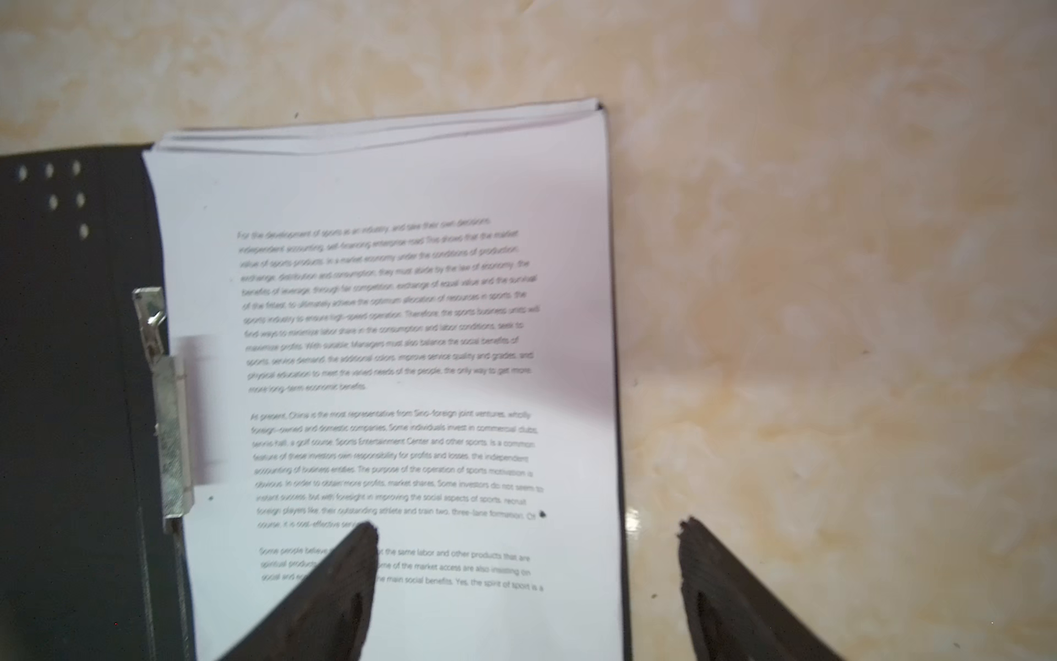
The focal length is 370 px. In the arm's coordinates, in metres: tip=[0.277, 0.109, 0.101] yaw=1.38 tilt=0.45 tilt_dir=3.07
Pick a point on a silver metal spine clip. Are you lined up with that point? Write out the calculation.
Silver metal spine clip: pixel (148, 299)
Going straight down, the gripper lands at: (531, 435)
Gap right in the image ~ -0.193 m
Gap up in the image ~ 0.065 m
Image right, in the arm's axes = (cos(yaw), sin(yaw)) = (cos(1.38), sin(1.38)) = (0.190, 0.982)
Image up, in the arm's axes = (-sin(yaw), cos(yaw)) = (-0.982, 0.190)
Move = gap right * image right + gap up * image up = -0.193 * (0.190, 0.982) + 0.065 * (-0.982, 0.190) = (-0.101, -0.177) m
New position = tip + move = (0.277, 0.109) + (-0.101, -0.177) = (0.176, -0.068) m
Length of the move = sqrt((-0.101)**2 + (-0.177)**2) = 0.204 m
Lined up (within 0.02 m)? 0.204 >= 0.02, so no
